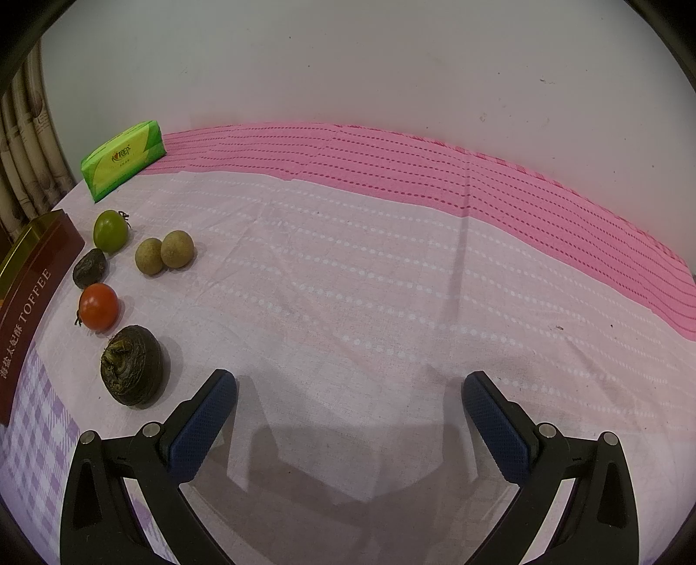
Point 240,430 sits 9.7 centimeters from the camera.
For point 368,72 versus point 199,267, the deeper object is point 368,72.
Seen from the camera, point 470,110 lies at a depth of 22.1 centimeters.
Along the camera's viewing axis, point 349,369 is 11.5 centimeters out.
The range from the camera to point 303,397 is 10.7 centimeters.
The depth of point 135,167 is 25.9 centimeters.
